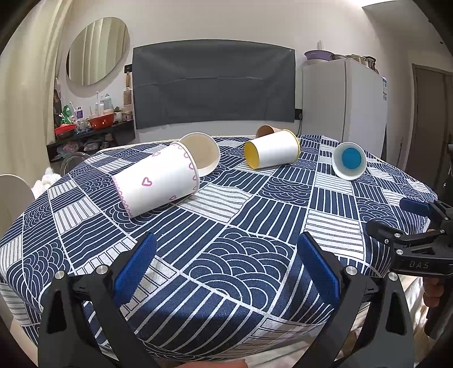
**Does the heart-print cup located at <166, 177> fit in 0.1 meters of space side to side?
A. Yes
B. No**
A.

**Could you figure out which of the white fridge located at <345, 95> and the heart-print cup located at <166, 177> is farther away?
A. the heart-print cup
B. the white fridge**
B.

**Straight-line distance, the white fridge located at <345, 95> to the heart-print cup located at <166, 177>?
A. 5.570 meters
B. 1.052 meters
C. 1.833 meters
D. 3.195 meters**
B.

